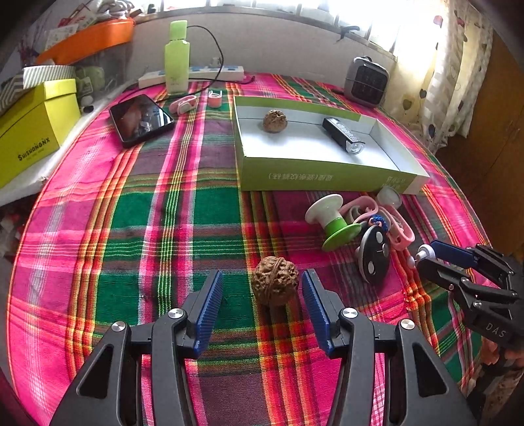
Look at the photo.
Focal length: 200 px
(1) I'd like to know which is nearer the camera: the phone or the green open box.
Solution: the green open box
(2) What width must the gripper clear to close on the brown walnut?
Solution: 0.027 metres
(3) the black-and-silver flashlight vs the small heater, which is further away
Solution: the small heater
